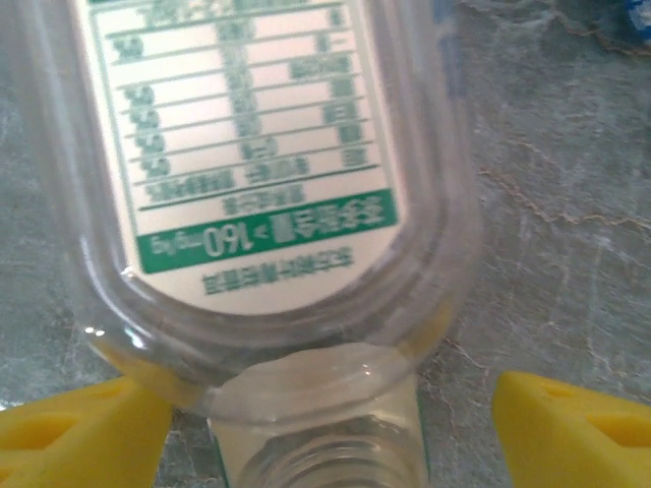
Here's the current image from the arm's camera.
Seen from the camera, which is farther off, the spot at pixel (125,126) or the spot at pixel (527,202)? The spot at pixel (527,202)
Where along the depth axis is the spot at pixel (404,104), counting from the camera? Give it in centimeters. 10.3 centimeters
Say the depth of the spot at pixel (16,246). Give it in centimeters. 9.5 centimeters
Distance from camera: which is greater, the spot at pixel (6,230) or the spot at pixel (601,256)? The spot at pixel (601,256)
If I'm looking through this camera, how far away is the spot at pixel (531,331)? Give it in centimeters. 11.5 centimeters
